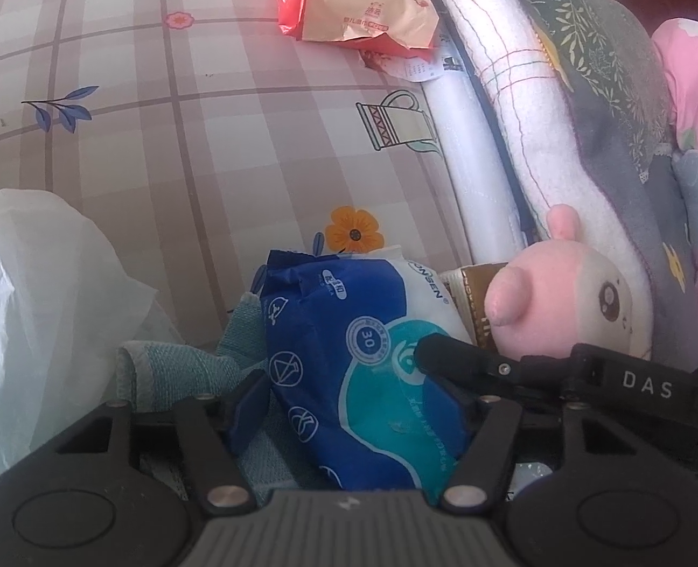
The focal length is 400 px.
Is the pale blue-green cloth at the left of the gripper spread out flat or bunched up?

The cloth is bunched up.

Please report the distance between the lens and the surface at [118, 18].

8.0 inches

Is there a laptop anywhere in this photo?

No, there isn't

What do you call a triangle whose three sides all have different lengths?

It is called a scalene triangle.

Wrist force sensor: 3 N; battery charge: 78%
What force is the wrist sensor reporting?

The wrist sensor is reporting a force of 3 N.

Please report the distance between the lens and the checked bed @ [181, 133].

8.1 inches

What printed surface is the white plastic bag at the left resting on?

A checked surface with plant prints

